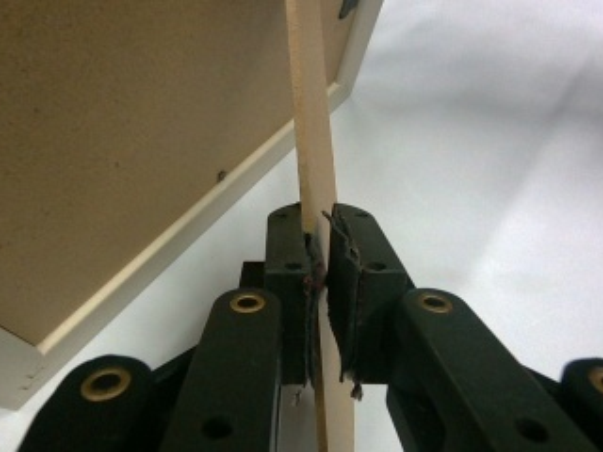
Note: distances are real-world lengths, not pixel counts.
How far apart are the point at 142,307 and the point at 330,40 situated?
0.16 m

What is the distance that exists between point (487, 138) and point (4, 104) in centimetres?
24.9

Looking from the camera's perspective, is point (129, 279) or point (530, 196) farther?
point (530, 196)

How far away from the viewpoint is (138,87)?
11.6 centimetres

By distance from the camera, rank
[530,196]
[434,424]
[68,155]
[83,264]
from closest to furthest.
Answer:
[434,424] → [68,155] → [83,264] → [530,196]

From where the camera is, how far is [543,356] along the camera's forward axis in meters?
0.18

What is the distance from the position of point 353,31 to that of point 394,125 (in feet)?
0.22

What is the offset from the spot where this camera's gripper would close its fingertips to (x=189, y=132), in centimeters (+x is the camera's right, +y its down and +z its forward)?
(-4.5, -4.2, 3.7)

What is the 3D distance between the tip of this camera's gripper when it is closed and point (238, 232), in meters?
0.10

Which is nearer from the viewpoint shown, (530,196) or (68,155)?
(68,155)

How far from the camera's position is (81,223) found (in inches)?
5.12

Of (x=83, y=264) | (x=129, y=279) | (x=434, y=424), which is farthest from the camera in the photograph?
(x=129, y=279)

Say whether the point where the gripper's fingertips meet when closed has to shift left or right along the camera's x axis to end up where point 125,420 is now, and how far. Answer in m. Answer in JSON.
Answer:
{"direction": "left", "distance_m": 0.025}

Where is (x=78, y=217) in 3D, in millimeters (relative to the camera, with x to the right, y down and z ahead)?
(-72, -3, 127)

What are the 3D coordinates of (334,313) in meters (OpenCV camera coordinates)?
(0.007, 0.020, 0.093)

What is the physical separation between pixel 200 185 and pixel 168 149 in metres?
0.04

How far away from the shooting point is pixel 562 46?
1.048 feet

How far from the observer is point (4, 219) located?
0.10m

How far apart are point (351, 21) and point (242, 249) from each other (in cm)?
13.1

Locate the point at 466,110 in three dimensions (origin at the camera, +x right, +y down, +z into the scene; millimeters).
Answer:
(107, -76, 272)

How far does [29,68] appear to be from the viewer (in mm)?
87

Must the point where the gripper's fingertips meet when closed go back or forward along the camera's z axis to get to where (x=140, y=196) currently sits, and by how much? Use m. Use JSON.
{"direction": "forward", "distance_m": 0.036}

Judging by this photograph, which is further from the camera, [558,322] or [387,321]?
[558,322]

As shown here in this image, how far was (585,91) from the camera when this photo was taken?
288 millimetres

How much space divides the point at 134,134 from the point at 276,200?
106mm

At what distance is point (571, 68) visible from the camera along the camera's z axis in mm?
303

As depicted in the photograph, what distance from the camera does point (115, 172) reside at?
0.13 m
